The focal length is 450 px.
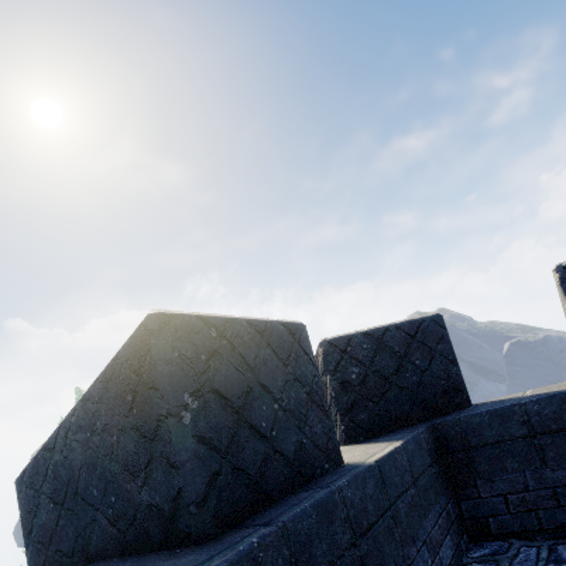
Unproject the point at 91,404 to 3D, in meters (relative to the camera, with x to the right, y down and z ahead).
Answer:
(-0.88, 0.58, 2.09)

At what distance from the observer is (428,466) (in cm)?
325

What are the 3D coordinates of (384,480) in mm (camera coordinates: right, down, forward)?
(605, 1191, 2537)

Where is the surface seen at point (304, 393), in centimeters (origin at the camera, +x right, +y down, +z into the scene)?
(13, 69, 271)

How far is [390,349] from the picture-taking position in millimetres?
4211

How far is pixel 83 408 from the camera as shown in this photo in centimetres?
212

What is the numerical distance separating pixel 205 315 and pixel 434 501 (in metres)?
2.23

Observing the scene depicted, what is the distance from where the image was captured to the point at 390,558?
7.36ft

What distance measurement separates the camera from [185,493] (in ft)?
5.74

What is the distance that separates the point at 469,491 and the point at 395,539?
147cm

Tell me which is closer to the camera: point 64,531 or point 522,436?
point 64,531

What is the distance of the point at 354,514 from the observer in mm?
2117

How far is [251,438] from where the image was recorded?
7.04 feet

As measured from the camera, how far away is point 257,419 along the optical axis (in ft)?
7.33

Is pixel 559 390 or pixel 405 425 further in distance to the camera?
pixel 405 425

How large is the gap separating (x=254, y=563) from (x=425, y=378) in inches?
122

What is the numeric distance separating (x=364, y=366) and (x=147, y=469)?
103 inches

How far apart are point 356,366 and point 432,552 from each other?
5.57 ft

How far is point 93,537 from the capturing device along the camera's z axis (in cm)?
199

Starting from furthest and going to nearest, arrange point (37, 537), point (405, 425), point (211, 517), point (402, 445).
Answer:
point (405, 425) > point (402, 445) > point (37, 537) > point (211, 517)

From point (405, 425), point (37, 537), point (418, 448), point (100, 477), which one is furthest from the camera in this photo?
point (405, 425)

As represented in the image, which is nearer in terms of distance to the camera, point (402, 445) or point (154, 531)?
point (154, 531)

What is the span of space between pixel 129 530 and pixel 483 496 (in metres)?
2.86
